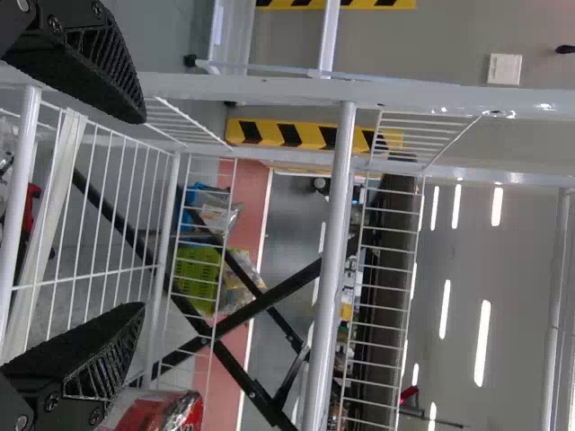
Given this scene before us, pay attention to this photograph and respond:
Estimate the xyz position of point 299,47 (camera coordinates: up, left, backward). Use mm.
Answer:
(753, -58, -1602)

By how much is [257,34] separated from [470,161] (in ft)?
3.643

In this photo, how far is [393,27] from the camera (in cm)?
151.6

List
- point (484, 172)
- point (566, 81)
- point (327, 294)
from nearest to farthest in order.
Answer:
point (327, 294) < point (484, 172) < point (566, 81)

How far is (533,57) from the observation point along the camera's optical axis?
1391mm

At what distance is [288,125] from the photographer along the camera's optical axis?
158.8cm

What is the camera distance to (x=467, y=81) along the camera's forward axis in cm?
143.5

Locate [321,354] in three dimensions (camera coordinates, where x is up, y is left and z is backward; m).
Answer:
(-0.099, -0.024, -0.244)

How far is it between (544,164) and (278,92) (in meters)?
1.530

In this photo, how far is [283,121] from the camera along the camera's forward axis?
159.7 cm

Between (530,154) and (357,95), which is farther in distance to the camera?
(530,154)

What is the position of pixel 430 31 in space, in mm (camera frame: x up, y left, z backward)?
(765, -609, -1481)

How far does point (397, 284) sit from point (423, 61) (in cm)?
130.5

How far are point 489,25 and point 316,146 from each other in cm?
85.7

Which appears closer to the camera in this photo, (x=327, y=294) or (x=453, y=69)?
(x=327, y=294)

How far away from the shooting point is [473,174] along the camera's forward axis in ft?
1.542

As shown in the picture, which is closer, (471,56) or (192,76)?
(192,76)

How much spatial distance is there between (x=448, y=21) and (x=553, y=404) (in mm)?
1506

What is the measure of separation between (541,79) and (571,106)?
1486 millimetres

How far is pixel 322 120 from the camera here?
156.0cm

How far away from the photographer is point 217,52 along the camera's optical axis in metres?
1.407

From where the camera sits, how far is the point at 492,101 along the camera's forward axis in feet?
0.761

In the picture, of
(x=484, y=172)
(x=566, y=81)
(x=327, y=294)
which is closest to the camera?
(x=327, y=294)
